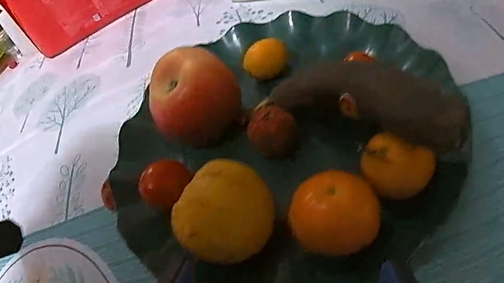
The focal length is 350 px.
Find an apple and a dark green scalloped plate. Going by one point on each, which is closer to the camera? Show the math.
Apple: at (193, 100), depth ≈ 21.0 cm
Dark green scalloped plate: at (286, 279), depth ≈ 17.1 cm
Comparison: 17.1 < 21.0
Closer to the camera: dark green scalloped plate
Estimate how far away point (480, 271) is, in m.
0.162
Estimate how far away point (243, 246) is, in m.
0.166
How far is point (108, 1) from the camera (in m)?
0.410
